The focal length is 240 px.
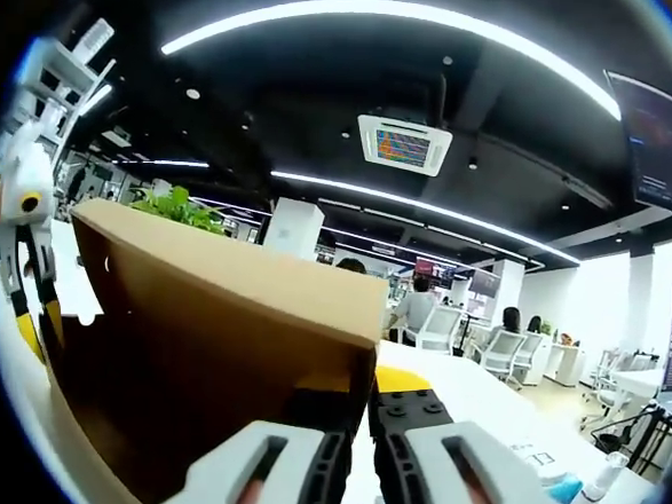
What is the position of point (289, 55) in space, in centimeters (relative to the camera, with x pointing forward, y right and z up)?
(167.2, -48.4, 183.8)

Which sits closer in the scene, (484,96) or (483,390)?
(483,390)

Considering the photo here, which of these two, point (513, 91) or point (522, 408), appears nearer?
point (522, 408)

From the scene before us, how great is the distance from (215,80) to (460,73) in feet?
8.57

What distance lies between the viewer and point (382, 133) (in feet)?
7.35

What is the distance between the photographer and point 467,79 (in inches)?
57.30

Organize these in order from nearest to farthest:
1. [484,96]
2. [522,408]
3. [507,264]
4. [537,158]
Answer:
[522,408] → [484,96] → [537,158] → [507,264]

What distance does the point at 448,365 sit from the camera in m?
0.74

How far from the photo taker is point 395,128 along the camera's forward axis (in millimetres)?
2102

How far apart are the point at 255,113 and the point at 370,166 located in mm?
1795

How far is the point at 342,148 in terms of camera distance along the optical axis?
10.040 feet

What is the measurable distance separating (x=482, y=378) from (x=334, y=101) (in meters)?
2.65

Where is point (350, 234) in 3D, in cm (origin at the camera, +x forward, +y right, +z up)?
(512.2, 31.7, 37.8)

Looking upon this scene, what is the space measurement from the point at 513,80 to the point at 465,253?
423.9cm

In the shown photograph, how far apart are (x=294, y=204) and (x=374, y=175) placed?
2.04 meters

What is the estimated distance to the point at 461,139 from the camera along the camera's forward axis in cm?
221.5

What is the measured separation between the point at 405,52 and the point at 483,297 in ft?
11.35

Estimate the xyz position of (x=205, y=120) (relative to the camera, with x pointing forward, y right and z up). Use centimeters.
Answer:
(288.7, -203.0, 199.0)

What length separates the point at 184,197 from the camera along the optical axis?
60.0 centimetres

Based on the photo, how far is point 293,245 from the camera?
487.6 cm

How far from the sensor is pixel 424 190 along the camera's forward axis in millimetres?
3554

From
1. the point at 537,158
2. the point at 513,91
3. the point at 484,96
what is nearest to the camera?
the point at 513,91

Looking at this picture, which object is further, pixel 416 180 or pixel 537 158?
pixel 416 180
